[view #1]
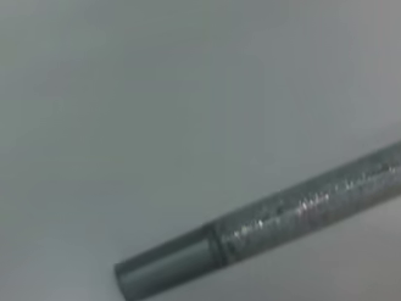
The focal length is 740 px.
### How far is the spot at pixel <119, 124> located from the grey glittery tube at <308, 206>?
6.4 cm

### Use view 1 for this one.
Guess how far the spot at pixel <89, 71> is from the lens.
23.8 cm

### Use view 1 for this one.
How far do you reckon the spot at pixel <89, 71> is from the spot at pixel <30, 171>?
3.8 cm

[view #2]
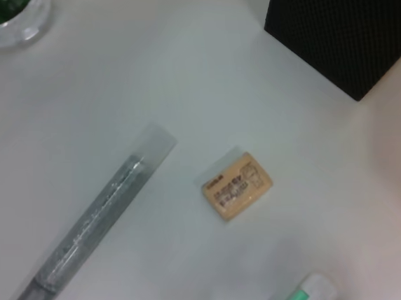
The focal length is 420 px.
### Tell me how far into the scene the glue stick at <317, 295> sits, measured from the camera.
20.8 cm

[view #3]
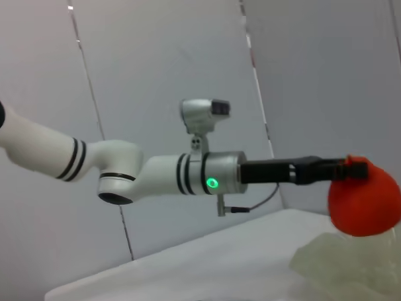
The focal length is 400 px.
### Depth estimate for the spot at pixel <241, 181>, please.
51.3 cm

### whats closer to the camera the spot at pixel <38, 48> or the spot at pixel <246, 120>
the spot at pixel <38, 48>

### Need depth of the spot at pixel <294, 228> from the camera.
85.3 cm

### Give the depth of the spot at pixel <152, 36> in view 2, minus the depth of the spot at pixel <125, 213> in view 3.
-63.8 cm

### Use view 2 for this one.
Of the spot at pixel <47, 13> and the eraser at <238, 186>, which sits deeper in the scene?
the spot at pixel <47, 13>

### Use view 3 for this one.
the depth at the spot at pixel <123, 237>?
88.8 cm

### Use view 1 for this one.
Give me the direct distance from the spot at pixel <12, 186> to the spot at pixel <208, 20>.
8.3 cm

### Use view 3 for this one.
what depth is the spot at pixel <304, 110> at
87.7 cm

